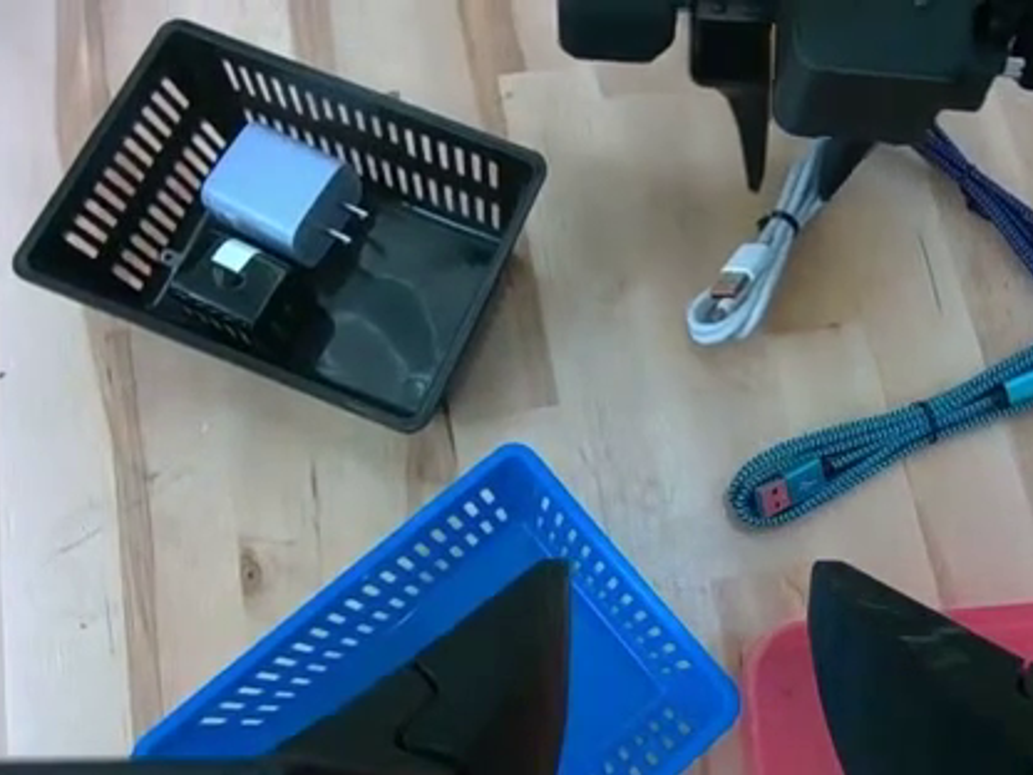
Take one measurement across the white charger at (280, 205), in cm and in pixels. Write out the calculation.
True size: about 4.3 cm
Edges: (260, 246), (309, 148)
Apparent size = sqrt((309 - 260)^2 + (246 - 148)^2) = 110 px
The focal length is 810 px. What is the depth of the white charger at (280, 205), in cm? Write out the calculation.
Depth = focal length * true size / apparent size = 810 * 4.3 / 110 = 31.7 cm
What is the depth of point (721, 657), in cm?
30.5
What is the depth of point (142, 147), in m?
0.298
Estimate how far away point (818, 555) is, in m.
0.314
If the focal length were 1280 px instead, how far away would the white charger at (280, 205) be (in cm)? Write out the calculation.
Depth = focal length * true size / apparent size = 1280 * 4.3 / 110 = 50.0 cm
